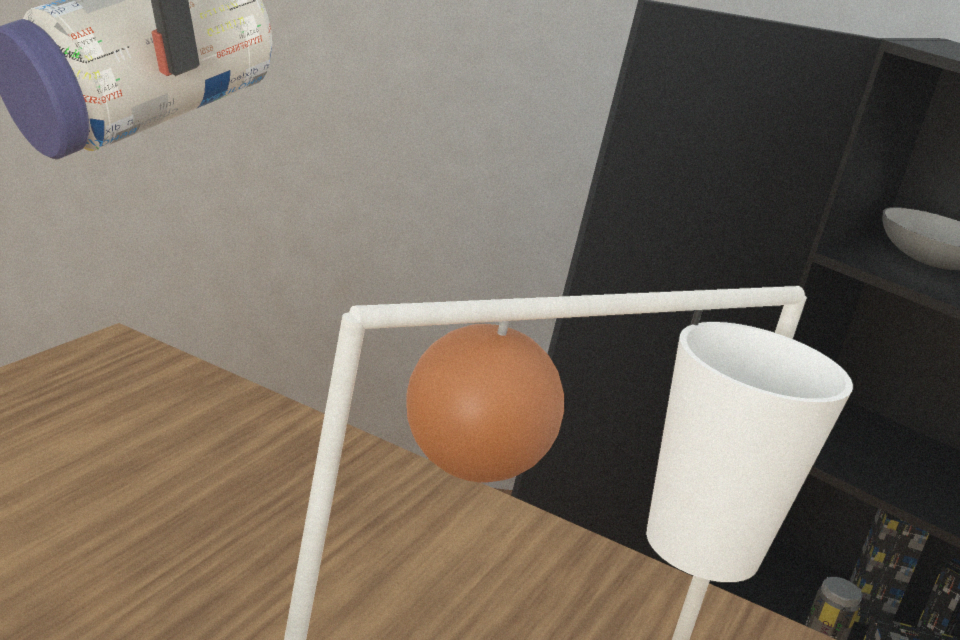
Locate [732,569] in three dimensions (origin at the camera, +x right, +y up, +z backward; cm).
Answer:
(11.4, -11.2, -52.7)

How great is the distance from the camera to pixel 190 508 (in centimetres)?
87.0

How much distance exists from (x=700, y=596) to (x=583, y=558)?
290 mm

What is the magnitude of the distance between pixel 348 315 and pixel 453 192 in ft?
6.897

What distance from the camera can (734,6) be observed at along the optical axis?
7.978 feet

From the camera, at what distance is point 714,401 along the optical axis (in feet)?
1.622

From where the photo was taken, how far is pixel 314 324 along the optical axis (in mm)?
2602

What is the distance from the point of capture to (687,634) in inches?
25.38

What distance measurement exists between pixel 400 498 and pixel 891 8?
6.450ft

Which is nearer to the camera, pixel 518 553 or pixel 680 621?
pixel 680 621

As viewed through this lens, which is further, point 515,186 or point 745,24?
point 515,186

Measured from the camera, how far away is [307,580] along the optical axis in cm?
47.3

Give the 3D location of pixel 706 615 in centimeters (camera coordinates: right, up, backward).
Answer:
(17.1, -22.3, -88.4)

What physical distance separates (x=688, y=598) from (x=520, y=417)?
23.2cm

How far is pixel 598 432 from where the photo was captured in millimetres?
1714

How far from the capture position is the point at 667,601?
2.919 feet

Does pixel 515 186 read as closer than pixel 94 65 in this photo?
No
